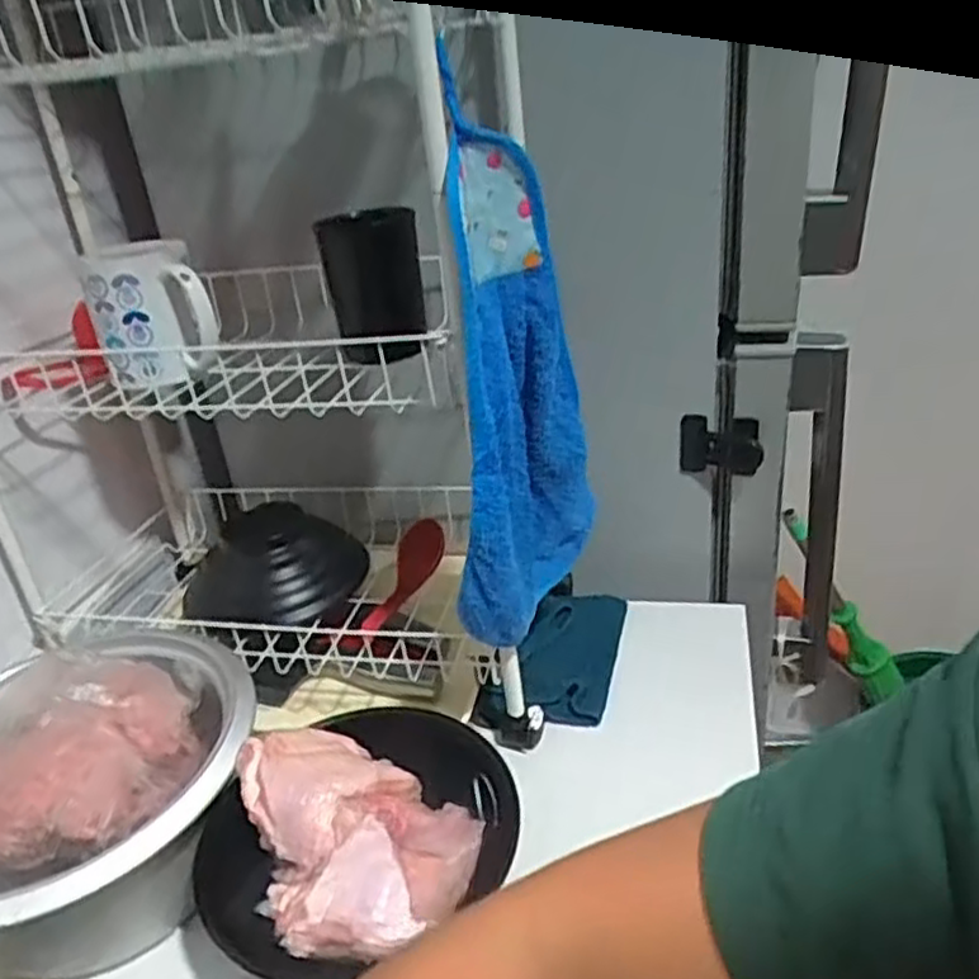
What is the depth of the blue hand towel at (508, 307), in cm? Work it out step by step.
Opposite edges: (442, 38), (469, 634)
Real size: about 37.3 cm
Size in pixels = sqrt((469 - 442)^2 + (634 - 38)^2) = 597 px
Focal length: about 840 px
Distance from the camera = focal length * real size / size in pixels = 840 * 37.3 / 597 = 52.5 cm
